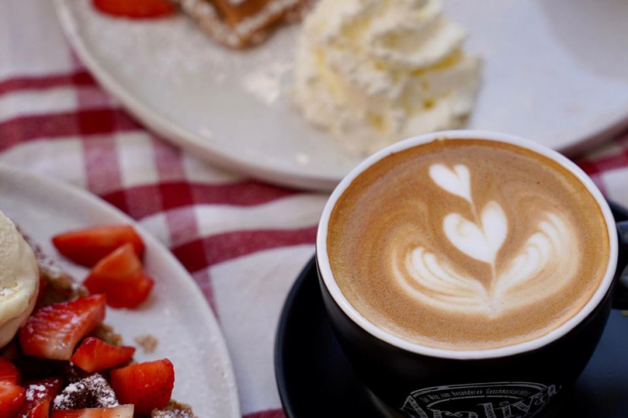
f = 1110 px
Teleop here, how wide is the mug rim near (x=466, y=353) so I can set the jaws? No need to be exact. Write numbers in words. Answer: ninety-five millimetres
